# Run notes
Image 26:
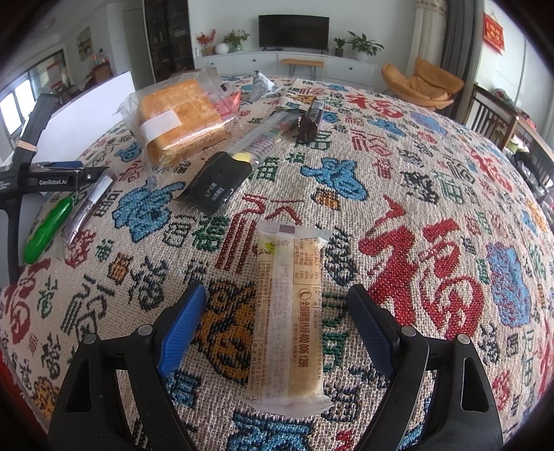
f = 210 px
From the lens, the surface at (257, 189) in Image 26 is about seven inches away.
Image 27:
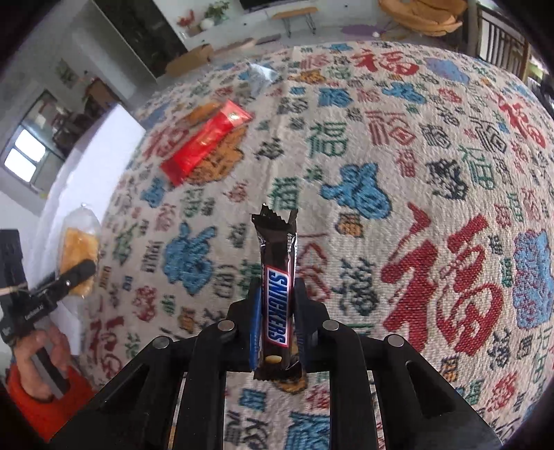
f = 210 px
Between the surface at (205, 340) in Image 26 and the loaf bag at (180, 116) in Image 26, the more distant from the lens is the loaf bag at (180, 116) in Image 26.
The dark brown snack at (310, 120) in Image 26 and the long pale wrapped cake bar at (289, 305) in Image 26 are eight inches apart.
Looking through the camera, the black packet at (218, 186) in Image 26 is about six inches away.
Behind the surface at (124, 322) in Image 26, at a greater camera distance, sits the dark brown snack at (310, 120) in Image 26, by four inches.
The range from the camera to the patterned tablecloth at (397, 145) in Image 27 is seven inches.
